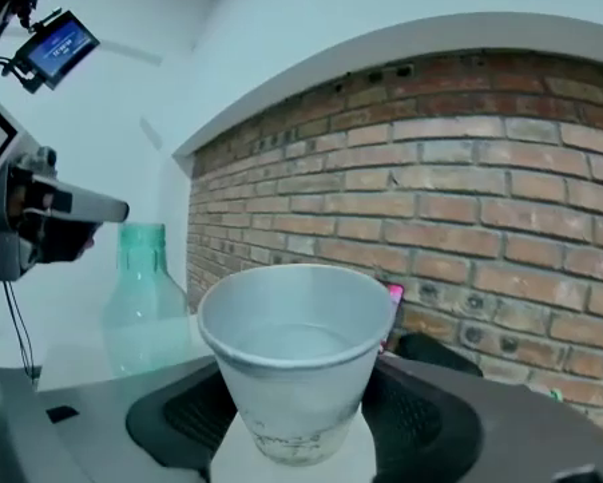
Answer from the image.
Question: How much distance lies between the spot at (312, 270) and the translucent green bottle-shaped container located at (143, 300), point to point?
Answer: 0.227 m

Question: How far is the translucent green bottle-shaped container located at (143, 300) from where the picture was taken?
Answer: 0.199 m

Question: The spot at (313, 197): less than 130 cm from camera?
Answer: yes

